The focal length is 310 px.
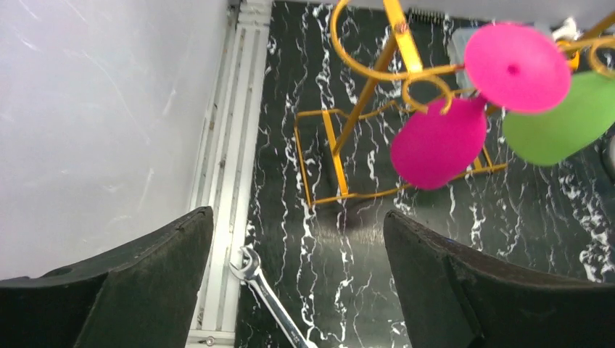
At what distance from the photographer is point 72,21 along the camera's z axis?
0.228 meters

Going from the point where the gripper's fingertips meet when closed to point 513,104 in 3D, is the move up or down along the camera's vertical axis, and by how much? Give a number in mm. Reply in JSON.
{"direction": "up", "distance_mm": 66}

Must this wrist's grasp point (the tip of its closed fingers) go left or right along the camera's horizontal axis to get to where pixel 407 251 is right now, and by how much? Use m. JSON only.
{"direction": "right", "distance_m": 0.042}

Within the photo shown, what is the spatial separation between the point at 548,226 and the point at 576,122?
29.7cm

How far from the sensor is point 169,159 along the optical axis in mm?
441

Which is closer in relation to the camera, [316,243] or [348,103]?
[316,243]

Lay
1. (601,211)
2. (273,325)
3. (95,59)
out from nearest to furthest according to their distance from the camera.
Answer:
(95,59), (273,325), (601,211)

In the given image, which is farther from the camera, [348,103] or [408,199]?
[348,103]

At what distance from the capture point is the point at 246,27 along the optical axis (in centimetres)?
66.4

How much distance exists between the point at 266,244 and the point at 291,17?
1.519 ft

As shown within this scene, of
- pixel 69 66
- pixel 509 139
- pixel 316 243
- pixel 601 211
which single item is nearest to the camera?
pixel 69 66

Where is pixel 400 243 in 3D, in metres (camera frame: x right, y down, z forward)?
(0.039, 0.027, 0.124)

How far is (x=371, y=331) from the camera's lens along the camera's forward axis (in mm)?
470

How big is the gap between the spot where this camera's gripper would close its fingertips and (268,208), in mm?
375

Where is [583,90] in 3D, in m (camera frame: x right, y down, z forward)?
(0.283, -0.087, 0.311)

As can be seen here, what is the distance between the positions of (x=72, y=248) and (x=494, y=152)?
640 mm

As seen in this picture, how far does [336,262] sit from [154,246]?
43.2 centimetres

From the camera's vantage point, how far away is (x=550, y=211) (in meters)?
0.546

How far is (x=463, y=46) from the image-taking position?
1.953ft

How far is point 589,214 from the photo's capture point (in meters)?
0.548

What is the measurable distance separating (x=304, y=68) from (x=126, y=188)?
0.404 meters

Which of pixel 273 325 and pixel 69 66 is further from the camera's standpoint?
pixel 273 325

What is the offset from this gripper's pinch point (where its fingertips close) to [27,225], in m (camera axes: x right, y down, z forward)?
(-0.177, 0.014, 0.053)

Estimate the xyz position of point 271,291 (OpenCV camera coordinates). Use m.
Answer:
(-0.046, 0.174, 0.475)

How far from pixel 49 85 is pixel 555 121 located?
0.460 meters

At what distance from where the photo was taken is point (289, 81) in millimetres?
597

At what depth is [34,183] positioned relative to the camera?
205 mm
